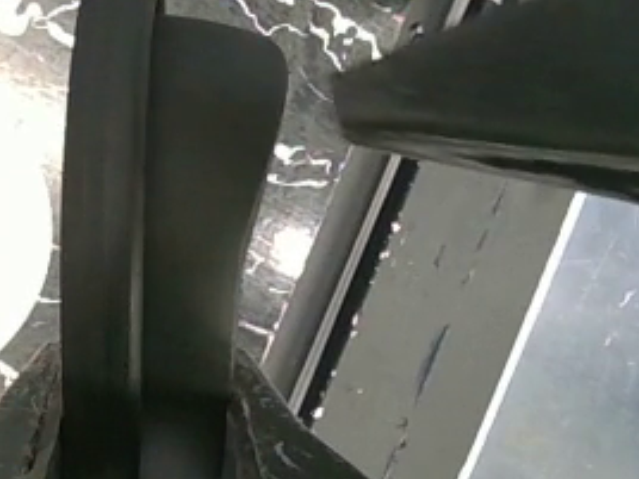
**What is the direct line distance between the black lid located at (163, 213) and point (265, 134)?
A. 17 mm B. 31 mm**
A

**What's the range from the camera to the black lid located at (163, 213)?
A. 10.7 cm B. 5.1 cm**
A

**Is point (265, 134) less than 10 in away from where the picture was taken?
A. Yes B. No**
A

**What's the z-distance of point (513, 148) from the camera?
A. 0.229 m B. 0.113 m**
B

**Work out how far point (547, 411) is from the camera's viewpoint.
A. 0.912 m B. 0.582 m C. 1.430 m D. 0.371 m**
B

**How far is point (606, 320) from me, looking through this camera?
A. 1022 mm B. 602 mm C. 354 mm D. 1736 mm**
B

